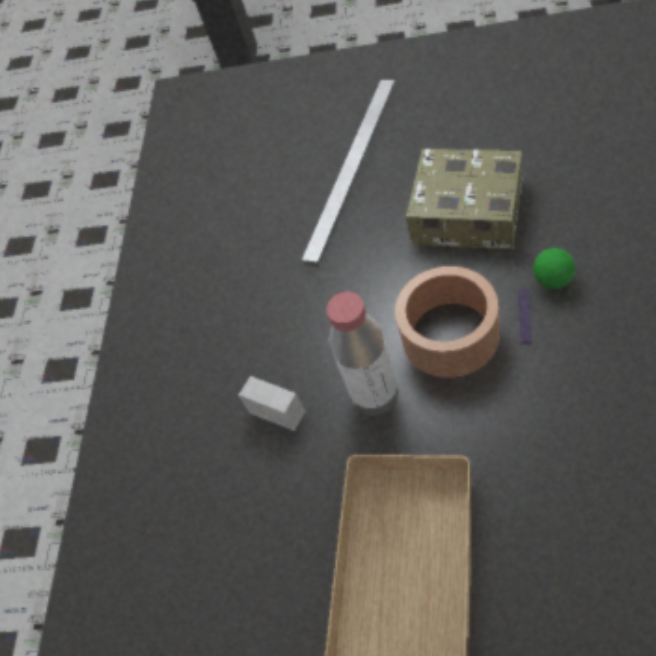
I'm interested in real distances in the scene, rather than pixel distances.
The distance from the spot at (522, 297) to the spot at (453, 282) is 7.3 centimeters.
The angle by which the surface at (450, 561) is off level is 0°.
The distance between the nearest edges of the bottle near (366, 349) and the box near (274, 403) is 4.6 centimeters.
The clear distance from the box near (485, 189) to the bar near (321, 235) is 8.1 centimeters.
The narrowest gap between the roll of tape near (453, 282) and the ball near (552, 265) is 5.1 centimeters.
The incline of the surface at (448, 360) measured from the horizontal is 90°.
